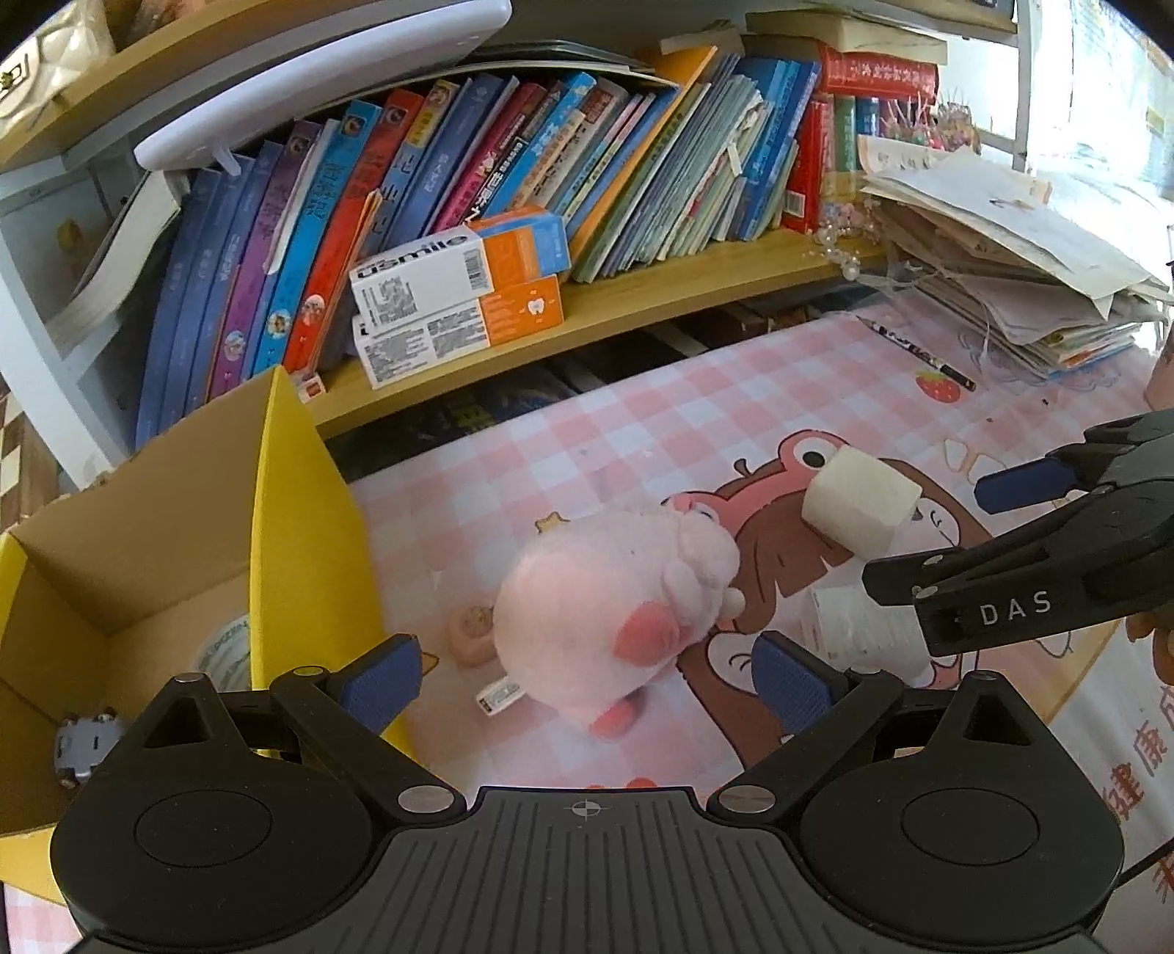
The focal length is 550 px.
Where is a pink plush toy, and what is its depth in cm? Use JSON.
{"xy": [601, 601], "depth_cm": 17.6}
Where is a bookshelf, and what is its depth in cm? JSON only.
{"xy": [784, 260], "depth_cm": 43.1}
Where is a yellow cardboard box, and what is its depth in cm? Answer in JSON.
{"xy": [234, 514], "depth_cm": 27.4}
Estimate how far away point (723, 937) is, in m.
0.04
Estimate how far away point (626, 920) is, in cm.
4.1
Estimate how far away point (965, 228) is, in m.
0.32
